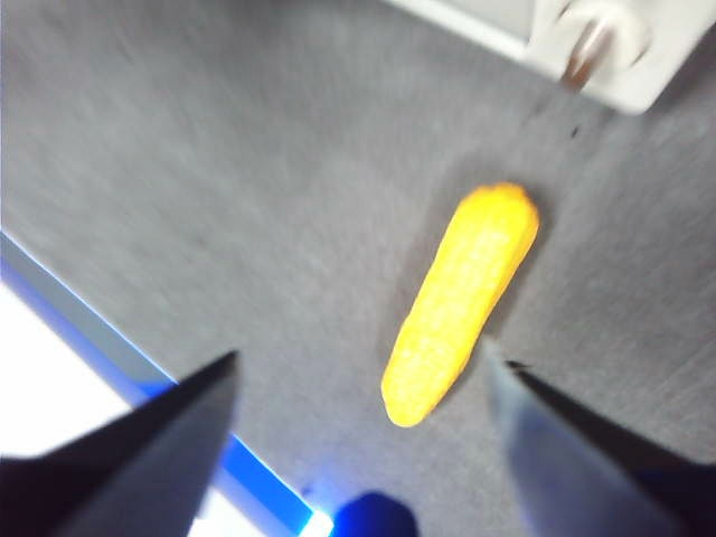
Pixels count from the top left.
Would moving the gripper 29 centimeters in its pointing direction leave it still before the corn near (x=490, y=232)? no
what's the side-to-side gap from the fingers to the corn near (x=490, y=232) right by 6 centimeters
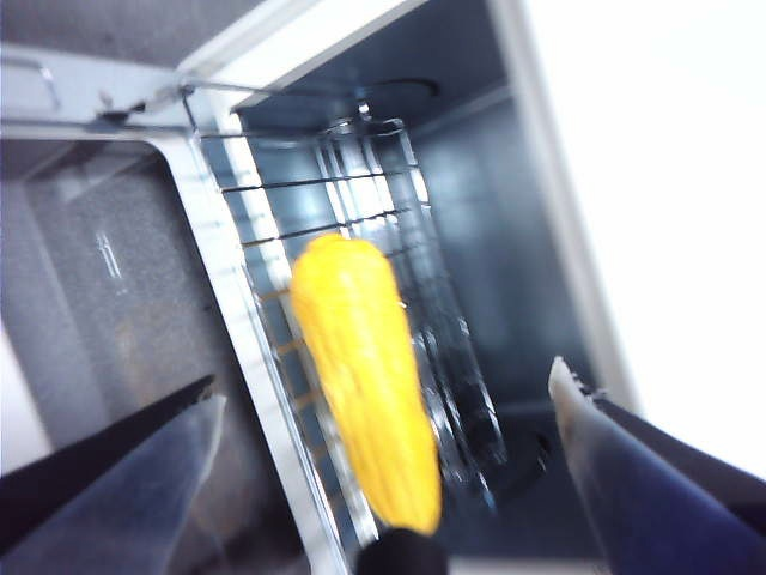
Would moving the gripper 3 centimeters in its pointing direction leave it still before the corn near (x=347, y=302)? yes
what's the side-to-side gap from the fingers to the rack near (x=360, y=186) left by 2 centimeters
